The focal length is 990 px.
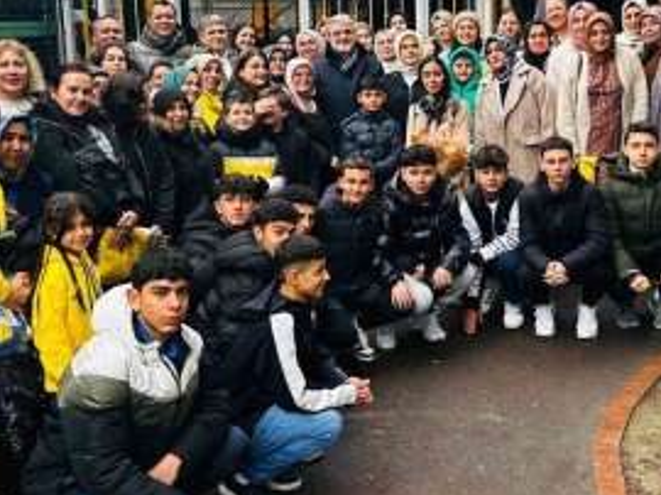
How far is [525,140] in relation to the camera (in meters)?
6.81

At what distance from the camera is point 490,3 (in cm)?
1065

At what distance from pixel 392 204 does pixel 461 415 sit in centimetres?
146

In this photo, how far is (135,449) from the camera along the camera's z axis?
353cm

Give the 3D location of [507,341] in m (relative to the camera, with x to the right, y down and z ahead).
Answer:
(1.10, 0.58, 6.16)

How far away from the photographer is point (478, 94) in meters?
7.09

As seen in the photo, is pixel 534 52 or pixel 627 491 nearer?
pixel 627 491

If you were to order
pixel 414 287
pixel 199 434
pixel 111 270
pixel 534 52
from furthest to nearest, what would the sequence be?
pixel 534 52 > pixel 414 287 > pixel 111 270 > pixel 199 434

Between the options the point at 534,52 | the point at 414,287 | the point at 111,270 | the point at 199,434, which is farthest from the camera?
the point at 534,52

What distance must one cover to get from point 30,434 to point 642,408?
3005 mm

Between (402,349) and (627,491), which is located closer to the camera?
(627,491)

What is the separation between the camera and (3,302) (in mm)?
3768

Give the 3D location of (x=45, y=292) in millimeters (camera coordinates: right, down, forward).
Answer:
(-1076, 165, 3839)

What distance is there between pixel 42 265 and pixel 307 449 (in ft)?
4.33

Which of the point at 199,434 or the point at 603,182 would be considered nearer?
the point at 199,434

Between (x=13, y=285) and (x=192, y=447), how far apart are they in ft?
3.00

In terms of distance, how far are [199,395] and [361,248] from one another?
2120 mm

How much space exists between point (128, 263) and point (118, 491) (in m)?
1.73

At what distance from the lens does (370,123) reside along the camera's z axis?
657 cm

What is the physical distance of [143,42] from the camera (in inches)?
302

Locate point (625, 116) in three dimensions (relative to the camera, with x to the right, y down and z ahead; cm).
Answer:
(202, -90, 664)

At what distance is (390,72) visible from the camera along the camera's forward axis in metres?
7.13

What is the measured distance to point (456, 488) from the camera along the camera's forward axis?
4448 mm
